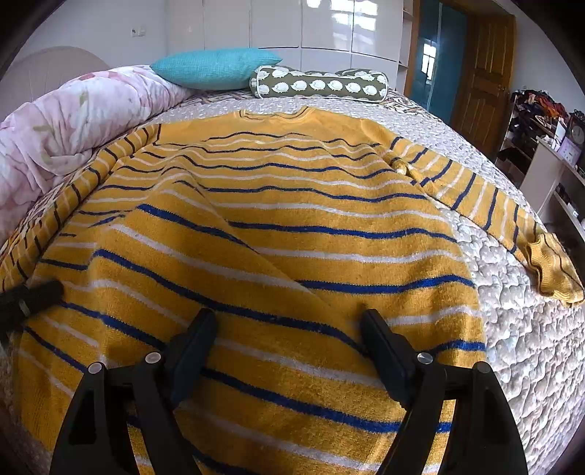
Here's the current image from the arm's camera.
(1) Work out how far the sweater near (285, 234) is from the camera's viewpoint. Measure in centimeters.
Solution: 14.9
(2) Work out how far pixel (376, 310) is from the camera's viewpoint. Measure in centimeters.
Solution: 11.2
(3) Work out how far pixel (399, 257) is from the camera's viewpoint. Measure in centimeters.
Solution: 13.1
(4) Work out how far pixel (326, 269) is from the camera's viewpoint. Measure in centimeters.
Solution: 13.0
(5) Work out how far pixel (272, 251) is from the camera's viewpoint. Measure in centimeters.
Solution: 14.1
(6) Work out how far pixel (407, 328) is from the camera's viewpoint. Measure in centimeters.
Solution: 10.3
